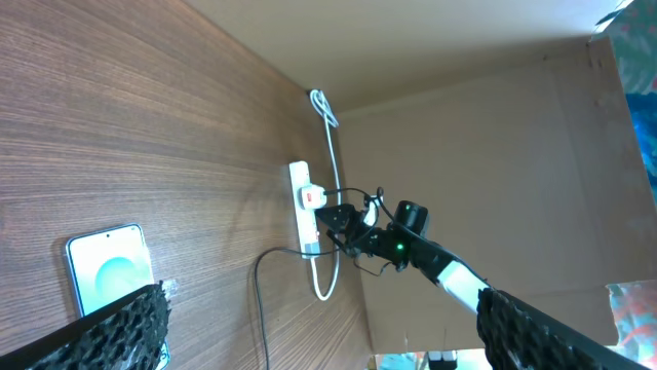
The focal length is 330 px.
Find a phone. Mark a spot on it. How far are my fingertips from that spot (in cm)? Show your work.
Where the fingertips would meet: pixel (325, 304), depth ≈ 9.5 cm
Phone: pixel (108, 256), depth ≈ 29.4 cm
Ahead = object depth − fingertip depth = 29.4 − 9.5 = 19.9 cm
Right of the fingertips ≈ -19.6 cm
Down from the fingertips ≈ 2.9 cm
Distance = √(ahead² + right² + down²) = √(19.9² + (-19.6)² + 2.9²) = 28.1 cm
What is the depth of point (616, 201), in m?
0.873
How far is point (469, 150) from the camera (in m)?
0.977
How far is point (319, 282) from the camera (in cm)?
74.7
